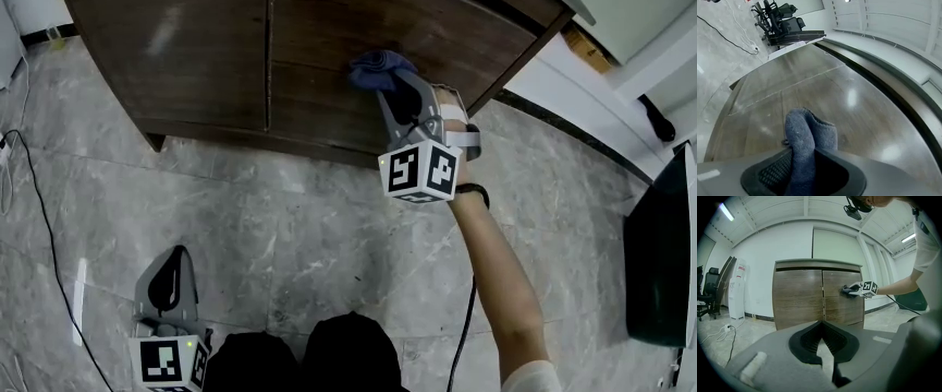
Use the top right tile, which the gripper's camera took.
[request] which of the spot at (760, 101) and the cloth @ (804, 133) does the camera see from farther away
Answer in JSON.
[reply] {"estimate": "spot at (760, 101)"}
[request] Depth estimate for the spot at (815, 142), please. In cm, please. Answer in JSON.
[reply] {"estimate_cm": 10.2}
[request] Compute the depth of the spot at (762, 131) in camera coordinates. In cm, please. Answer in JSON.
[reply] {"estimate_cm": 14.4}
[request] What's the camera depth reading for the spot at (751, 119) in cm? Answer in JSON.
[reply] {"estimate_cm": 17.3}
